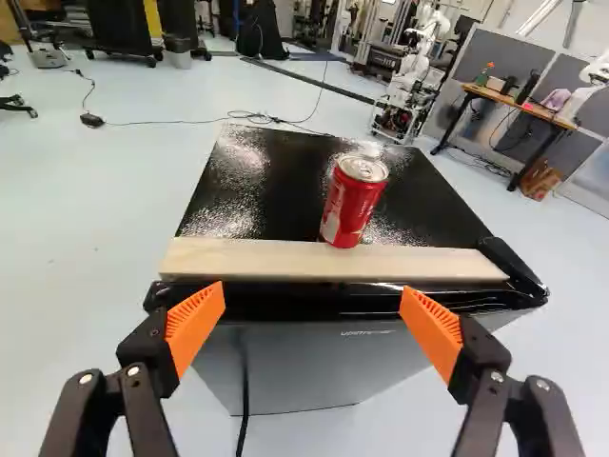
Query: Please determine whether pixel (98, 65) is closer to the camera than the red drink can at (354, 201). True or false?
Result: false
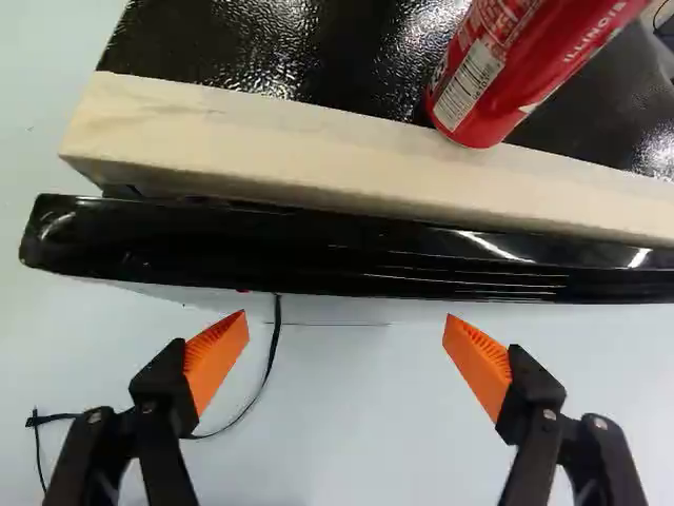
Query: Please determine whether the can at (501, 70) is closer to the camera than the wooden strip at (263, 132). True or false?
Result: true
